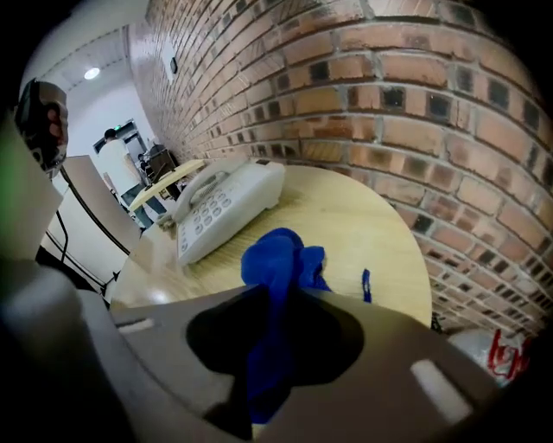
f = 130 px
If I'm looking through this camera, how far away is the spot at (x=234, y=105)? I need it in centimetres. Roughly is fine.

37 centimetres or so.

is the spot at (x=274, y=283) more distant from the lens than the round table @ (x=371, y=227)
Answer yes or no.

No.

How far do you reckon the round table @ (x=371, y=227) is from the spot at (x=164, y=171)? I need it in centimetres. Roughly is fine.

Roughly 130 centimetres.

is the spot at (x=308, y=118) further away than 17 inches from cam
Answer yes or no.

No.

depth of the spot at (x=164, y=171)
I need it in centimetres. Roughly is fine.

Roughly 82 centimetres.

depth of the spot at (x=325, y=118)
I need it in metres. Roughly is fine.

That's 0.24 metres.

